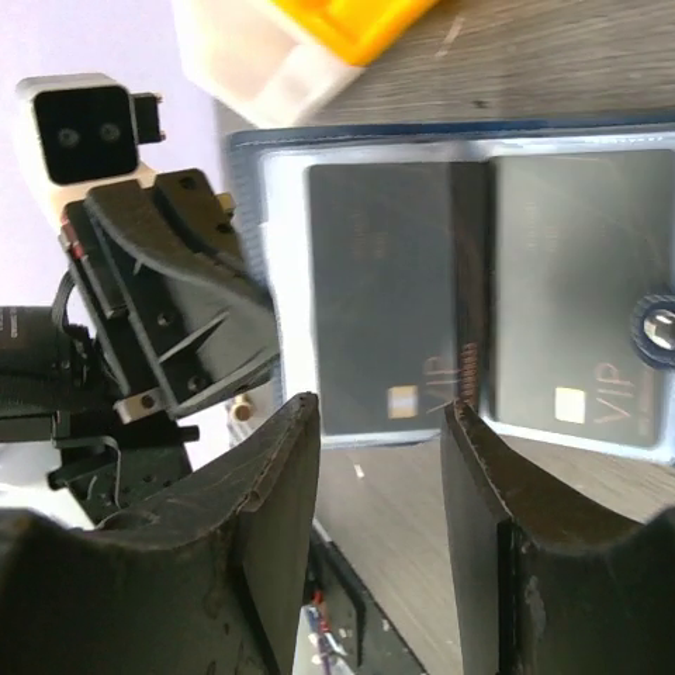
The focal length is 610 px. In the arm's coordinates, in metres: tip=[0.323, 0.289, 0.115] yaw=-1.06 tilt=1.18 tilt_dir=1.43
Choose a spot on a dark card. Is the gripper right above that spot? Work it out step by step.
Dark card: pixel (584, 204)
Where the gripper would land: (611, 362)
Offset right in the picture ~ -0.011 m
Offset up in the picture ~ 0.046 m
Picture right, in the arm's axes = (cos(yaw), sin(yaw)) = (cos(-1.06), sin(-1.06)) = (0.489, -0.872)
Picture up, in the arm's axes = (-sin(yaw), cos(yaw)) = (0.872, 0.489)
Move = offset right * picture right + offset up * picture up = -0.011 * (0.489, -0.872) + 0.046 * (0.872, 0.489) = (0.035, 0.032) m
Goal = tip + move = (0.323, 0.289) + (0.035, 0.032) = (0.358, 0.321) m
Distance to move = sqrt(0.035**2 + 0.032**2) = 0.047 m
Lined up (within 0.02 m)? 0.047 >= 0.02, so no
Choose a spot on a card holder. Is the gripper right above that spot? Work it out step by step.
Card holder: pixel (613, 315)
Where the gripper would land: (611, 362)
Offset right in the picture ~ -0.001 m
Offset up in the picture ~ 0.014 m
Picture right, in the arm's axes = (cos(yaw), sin(yaw)) = (cos(-1.06), sin(-1.06)) = (0.489, -0.872)
Picture up, in the arm's axes = (-sin(yaw), cos(yaw)) = (0.872, 0.489)
Move = offset right * picture right + offset up * picture up = -0.001 * (0.489, -0.872) + 0.014 * (0.872, 0.489) = (0.012, 0.008) m
Goal = tip + move = (0.323, 0.289) + (0.012, 0.008) = (0.335, 0.297) m
Distance to move = sqrt(0.012**2 + 0.008**2) = 0.014 m
Lined up (within 0.02 m)? 0.014 < 0.02, so yes
